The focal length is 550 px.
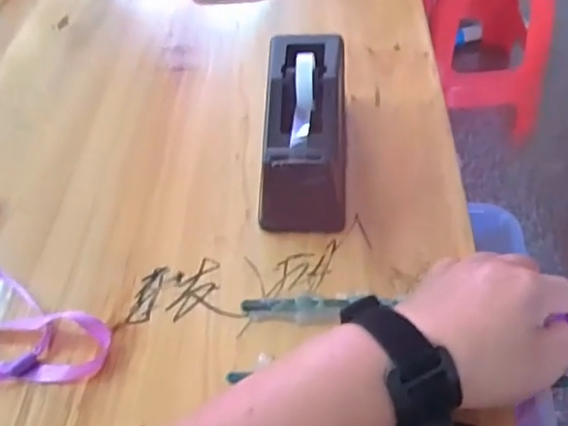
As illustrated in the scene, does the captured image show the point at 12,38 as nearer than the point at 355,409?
No

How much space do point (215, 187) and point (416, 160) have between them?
15.7cm

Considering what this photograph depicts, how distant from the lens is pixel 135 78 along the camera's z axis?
527 mm

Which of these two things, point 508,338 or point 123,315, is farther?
point 123,315

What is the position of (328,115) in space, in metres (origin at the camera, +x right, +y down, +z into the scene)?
(0.032, -0.069, 0.388)

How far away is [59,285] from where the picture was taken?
1.253 ft

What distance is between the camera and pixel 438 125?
444mm

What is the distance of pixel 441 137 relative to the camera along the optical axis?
1.429ft

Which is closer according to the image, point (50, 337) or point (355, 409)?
point (355, 409)

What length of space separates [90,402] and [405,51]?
0.396 metres

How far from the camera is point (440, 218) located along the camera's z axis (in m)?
0.388

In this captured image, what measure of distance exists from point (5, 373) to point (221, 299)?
130 millimetres

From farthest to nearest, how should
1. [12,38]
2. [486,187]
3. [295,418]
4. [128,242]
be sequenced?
[486,187], [12,38], [128,242], [295,418]

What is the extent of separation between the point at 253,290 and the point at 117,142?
198 millimetres

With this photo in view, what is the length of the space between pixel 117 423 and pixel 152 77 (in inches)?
12.51

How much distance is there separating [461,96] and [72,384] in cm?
138.9

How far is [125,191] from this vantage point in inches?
17.28

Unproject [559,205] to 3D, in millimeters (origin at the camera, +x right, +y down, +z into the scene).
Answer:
(656, -17, 1266)

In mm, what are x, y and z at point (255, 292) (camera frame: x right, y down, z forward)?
(-18, 51, 364)

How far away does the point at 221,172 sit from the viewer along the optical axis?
1.432ft

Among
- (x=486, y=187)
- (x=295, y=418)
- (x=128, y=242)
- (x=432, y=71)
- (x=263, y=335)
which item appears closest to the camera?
(x=295, y=418)

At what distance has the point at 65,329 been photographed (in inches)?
14.22

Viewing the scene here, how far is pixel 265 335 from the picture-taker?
344mm
